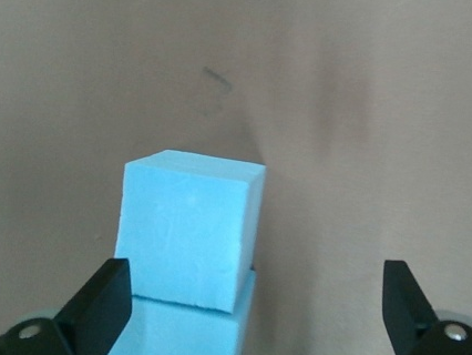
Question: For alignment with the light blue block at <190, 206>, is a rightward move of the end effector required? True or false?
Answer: false

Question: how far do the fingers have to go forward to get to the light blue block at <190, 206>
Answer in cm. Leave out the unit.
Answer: 3.2

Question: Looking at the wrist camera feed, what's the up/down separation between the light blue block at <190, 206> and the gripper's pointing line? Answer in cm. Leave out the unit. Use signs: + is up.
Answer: 2.1

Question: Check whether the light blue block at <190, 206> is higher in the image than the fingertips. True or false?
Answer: true

